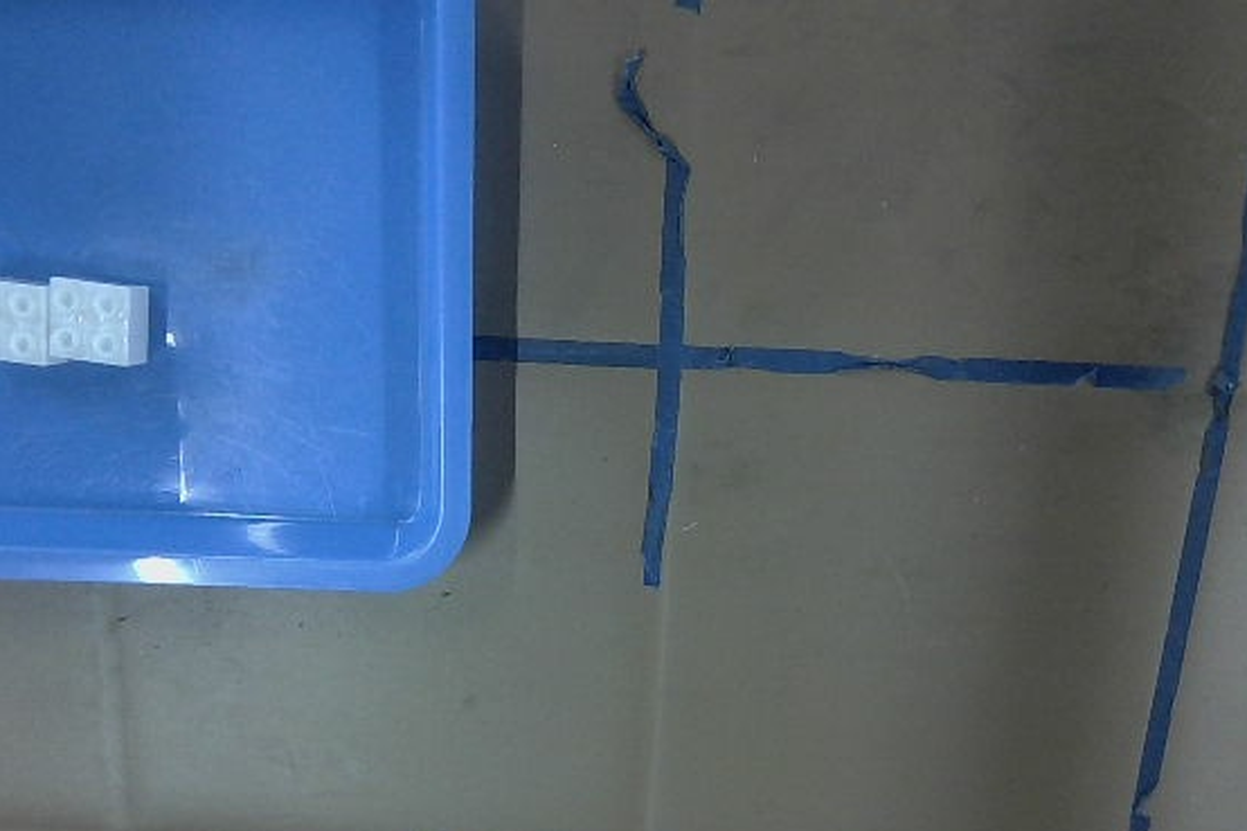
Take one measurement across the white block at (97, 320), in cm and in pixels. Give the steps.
Actual size ≈ 3.0 cm
Edge pixels: (93, 361), (102, 285)
Size in pixels = sqrt((102 - 93)^2 + (361 - 285)^2) = 77 px
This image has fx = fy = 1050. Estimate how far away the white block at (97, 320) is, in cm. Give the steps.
Depth = focal length * actual size / size in pixels = 1050 * 3.0 / 77 = 40.9 cm
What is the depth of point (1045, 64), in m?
0.414
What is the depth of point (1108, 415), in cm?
44.8
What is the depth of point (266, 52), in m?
0.411
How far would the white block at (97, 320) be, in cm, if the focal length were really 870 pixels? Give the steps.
Depth = focal length * actual size / size in pixels = 870 * 3.0 / 77 = 33.9 cm
